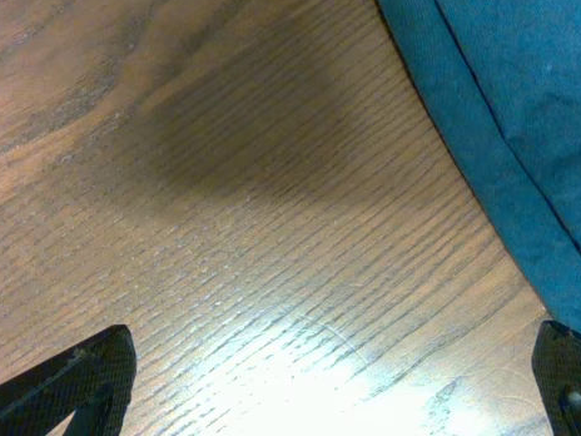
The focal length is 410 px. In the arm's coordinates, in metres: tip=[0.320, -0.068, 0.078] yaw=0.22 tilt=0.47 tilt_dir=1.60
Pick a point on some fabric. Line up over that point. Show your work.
Fabric: at (575, 77)
Spot straight below the gripper: (311, 293)
Gap right in the image ≈ 0.116 m
Gap up in the image ≈ 0.098 m
Image right, in the arm's axes = (cos(yaw), sin(yaw)) = (cos(0.22), sin(0.22)) = (0.976, 0.218)
Image up, in the arm's axes = (-sin(yaw), cos(yaw)) = (-0.218, 0.976)
Move = gap right · image right + gap up · image up = 0.116 · (0.976, 0.218) + 0.098 · (-0.218, 0.976) = (0.092, 0.121) m
Target = tip + move = (0.320, -0.068) + (0.092, 0.121) = (0.412, 0.053) m
Distance to move = √(0.092² + 0.121²) = 0.152 m
Already lined up (within 0.02 m)? 0.152 ≥ 0.02, so no
